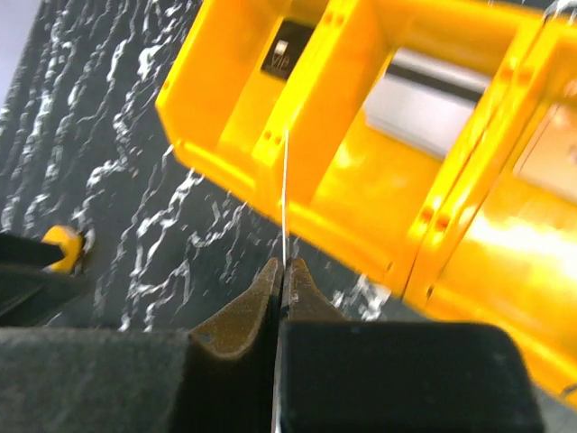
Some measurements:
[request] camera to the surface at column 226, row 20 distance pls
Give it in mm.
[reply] 329 mm
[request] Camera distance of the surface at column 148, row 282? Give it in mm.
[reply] 414 mm
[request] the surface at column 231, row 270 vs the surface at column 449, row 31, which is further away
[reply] the surface at column 231, row 270
